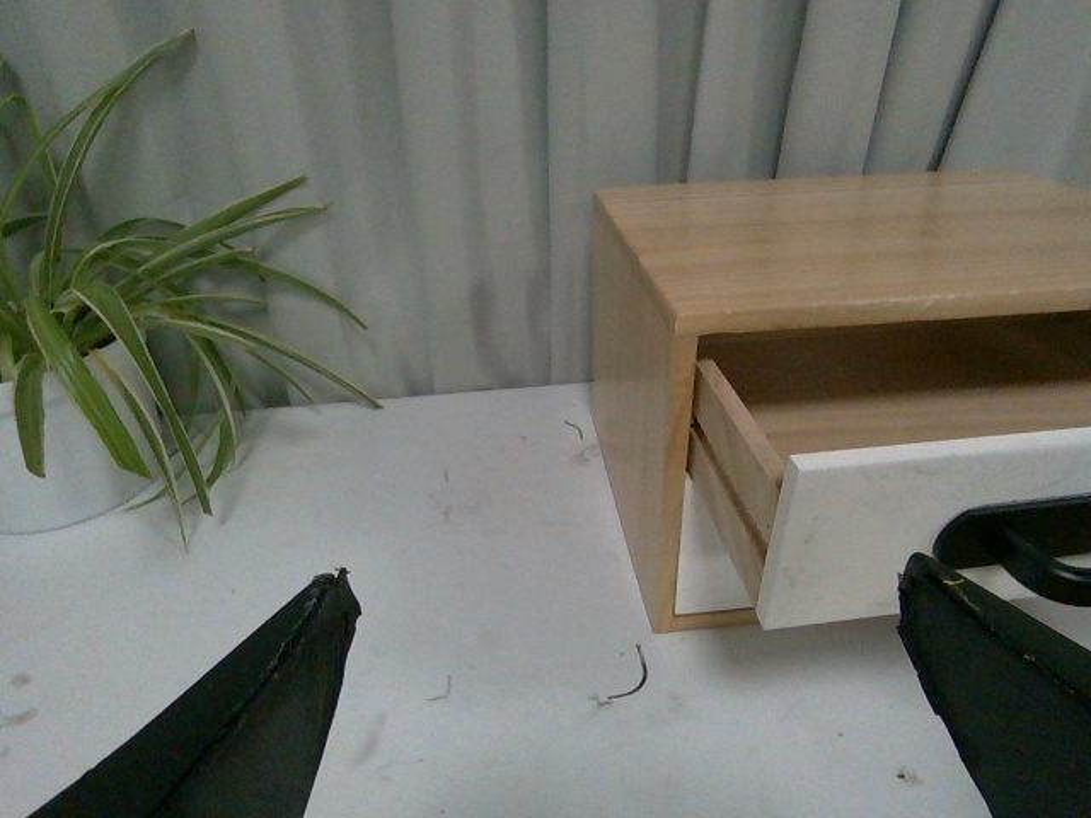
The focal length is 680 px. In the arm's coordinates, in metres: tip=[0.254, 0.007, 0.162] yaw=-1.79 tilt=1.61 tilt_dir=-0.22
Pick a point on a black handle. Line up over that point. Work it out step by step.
Black handle: at (1033, 539)
Where the gripper would land: below the image
Offset right in the image ≈ 0.171 m
Offset up in the image ≈ 0.117 m
Image right, in the arm's axes = (cos(yaw), sin(yaw)) = (cos(-1.79), sin(-1.79)) = (-0.217, -0.976)
Image up, in the arm's axes = (-sin(yaw), cos(yaw)) = (0.976, -0.217)
Move = offset right * image right + offset up * image up = 0.171 * (-0.217, -0.976) + 0.117 * (0.976, -0.217) = (0.077, -0.192) m
Target = tip + move = (0.254, 0.007) + (0.077, -0.192) = (0.331, -0.185) m
Length of the move = sqrt(0.077^2 + (-0.192)^2) = 0.207 m
Lined up before the move (within 0.02 m)? 0.207 >= 0.02, so no
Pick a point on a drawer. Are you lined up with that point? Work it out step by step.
Drawer: at (902, 510)
Where the gripper would land: below the image
Offset right in the image ≈ 0.119 m
Offset up in the image ≈ 0.116 m
Image right, in the arm's axes = (cos(yaw), sin(yaw)) = (cos(-1.79), sin(-1.79)) = (-0.217, -0.976)
Image up, in the arm's axes = (-sin(yaw), cos(yaw)) = (0.976, -0.217)
Move = offset right * image right + offset up * image up = 0.119 * (-0.217, -0.976) + 0.116 * (0.976, -0.217) = (0.087, -0.141) m
Target = tip + move = (0.254, 0.007) + (0.087, -0.141) = (0.341, -0.134) m
Length of the move = sqrt(0.087^2 + (-0.141)^2) = 0.166 m
Lined up (within 0.02 m)? 0.166 >= 0.02, so no
